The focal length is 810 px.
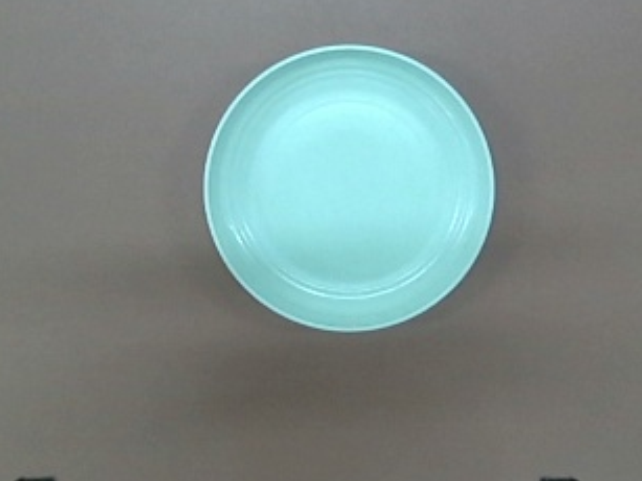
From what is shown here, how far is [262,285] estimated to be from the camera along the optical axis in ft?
1.878

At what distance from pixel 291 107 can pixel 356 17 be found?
0.251 feet

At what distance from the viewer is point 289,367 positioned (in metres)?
0.606

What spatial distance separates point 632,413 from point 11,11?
535 mm

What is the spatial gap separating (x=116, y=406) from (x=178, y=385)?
1.96 inches

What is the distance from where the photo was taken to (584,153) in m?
0.568

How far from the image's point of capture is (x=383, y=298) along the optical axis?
577 millimetres

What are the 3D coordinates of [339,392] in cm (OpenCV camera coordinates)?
(1.5, 11.2, 61.0)

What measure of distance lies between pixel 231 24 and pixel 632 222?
0.319m

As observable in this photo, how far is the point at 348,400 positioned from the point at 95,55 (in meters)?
0.308

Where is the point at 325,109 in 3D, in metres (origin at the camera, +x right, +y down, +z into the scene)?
(0.003, -0.091, 0.561)

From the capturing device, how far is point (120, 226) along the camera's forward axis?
0.587 m

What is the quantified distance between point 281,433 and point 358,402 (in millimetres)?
63

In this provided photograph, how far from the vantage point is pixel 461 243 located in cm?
56.3

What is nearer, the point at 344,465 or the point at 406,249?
the point at 406,249

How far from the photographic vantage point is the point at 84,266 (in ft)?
1.946

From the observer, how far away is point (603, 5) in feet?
1.790

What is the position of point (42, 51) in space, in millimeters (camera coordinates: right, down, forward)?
(-193, -132, 561)

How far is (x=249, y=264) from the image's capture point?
572 mm
